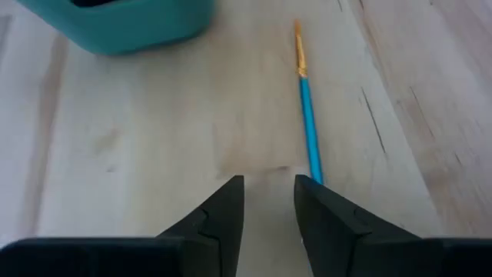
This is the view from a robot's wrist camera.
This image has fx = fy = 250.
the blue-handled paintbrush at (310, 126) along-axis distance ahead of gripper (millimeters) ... 18
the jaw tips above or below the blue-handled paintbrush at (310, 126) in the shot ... below
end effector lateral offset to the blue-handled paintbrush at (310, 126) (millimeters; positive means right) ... +19
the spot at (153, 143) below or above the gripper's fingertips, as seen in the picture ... above
